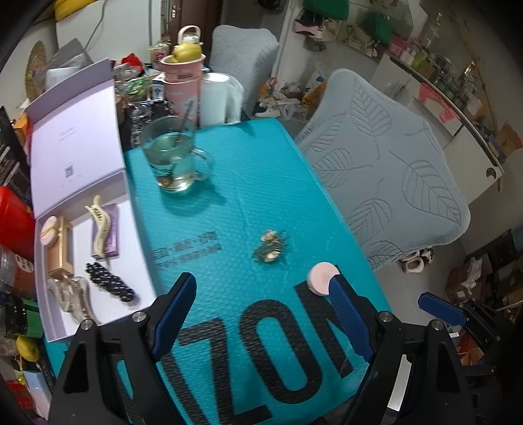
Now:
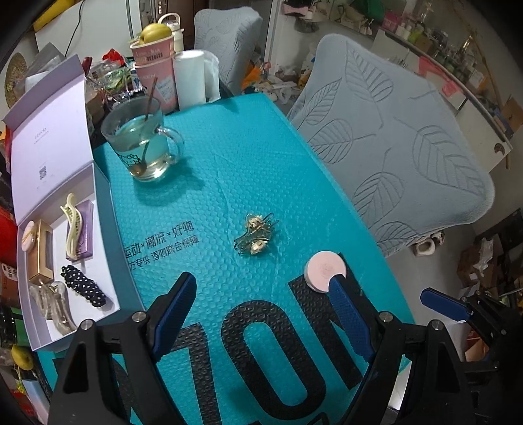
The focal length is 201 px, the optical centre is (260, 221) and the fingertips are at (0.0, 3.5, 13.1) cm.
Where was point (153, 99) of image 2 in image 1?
[187, 121]
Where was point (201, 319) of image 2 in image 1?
[222, 314]
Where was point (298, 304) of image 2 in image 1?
[301, 304]
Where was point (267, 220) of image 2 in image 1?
[281, 235]
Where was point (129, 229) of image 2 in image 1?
[157, 234]
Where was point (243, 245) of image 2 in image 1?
[261, 254]
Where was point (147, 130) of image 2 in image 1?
[183, 150]
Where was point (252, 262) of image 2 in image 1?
[265, 269]
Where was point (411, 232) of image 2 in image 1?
[396, 250]
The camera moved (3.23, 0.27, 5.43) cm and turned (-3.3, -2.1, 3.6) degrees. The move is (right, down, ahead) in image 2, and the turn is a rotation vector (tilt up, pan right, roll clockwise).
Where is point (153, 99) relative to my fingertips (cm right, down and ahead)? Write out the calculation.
Match in image 1: (187, 121)
Lens distortion: too large to triangulate
Estimated depth ≈ 20.4 cm
Right of the camera ≈ -14.2 cm
Down from the camera ≈ -16.2 cm
Offset = (right, down, depth) − fingertips = (-14.2, -16.2, 20.4) − (0.0, 3.5, 13.1) = (-14.2, -19.7, 7.3) cm
Between the fingers? no
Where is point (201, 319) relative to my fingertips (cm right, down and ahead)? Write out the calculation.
Match in image 1: (222, 314)
Lens distortion: too large to triangulate
Estimated depth ≈ 20.2 cm
Right of the camera ≈ -6.7 cm
Down from the camera ≈ 11.1 cm
Offset = (right, down, depth) − fingertips = (-6.7, 11.1, 20.2) − (0.0, 3.5, 13.1) = (-6.7, 7.6, 7.1) cm
Between the fingers? no
